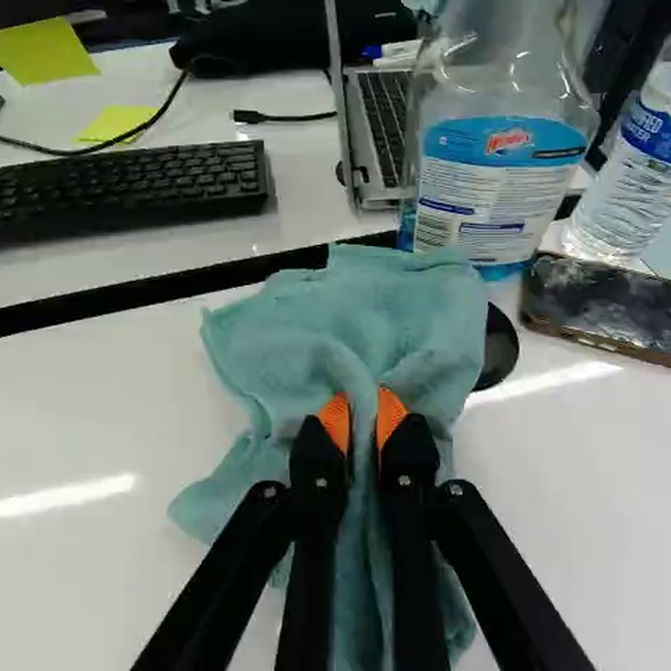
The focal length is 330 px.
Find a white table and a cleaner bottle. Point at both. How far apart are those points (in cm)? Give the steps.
White table: pixel (38, 434), depth: about 21.0 cm
Cleaner bottle: pixel (502, 174), depth: about 19.9 cm
Gap in the image plane: about 33.2 cm
Depth gap = 21.0 - 19.9 = 1.1 cm
Distance = sqrt(gap in the image plane^2 + depth gap^2) = sqrt(33.2^2 + 1.1^2) = 33.2 cm
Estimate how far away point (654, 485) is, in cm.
19.2
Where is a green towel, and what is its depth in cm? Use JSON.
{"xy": [361, 315], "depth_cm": 17.5}
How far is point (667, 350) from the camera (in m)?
0.23
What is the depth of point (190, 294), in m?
0.28
